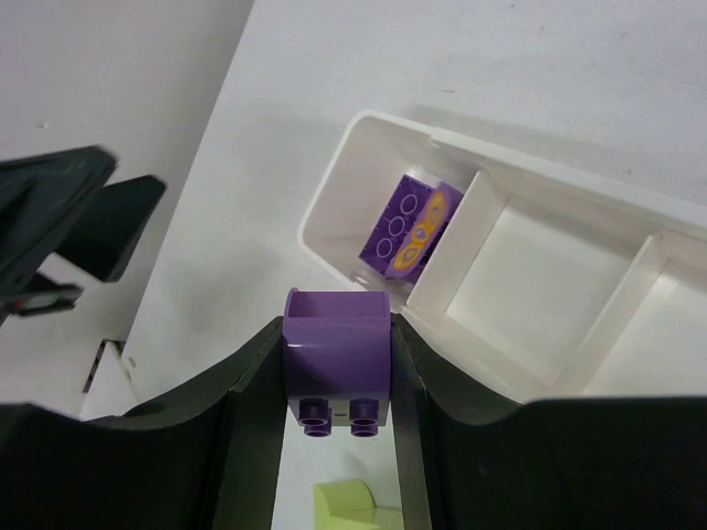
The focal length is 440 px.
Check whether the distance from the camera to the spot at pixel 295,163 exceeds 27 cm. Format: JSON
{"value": true}

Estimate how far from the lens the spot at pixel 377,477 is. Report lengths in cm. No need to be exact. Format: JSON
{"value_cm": 27}

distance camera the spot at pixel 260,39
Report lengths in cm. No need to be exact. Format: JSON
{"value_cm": 54}

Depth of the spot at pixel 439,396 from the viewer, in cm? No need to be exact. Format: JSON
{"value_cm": 8}

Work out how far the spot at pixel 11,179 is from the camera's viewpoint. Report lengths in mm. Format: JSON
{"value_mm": 196}

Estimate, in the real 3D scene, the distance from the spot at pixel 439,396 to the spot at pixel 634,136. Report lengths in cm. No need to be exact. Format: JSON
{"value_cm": 20}

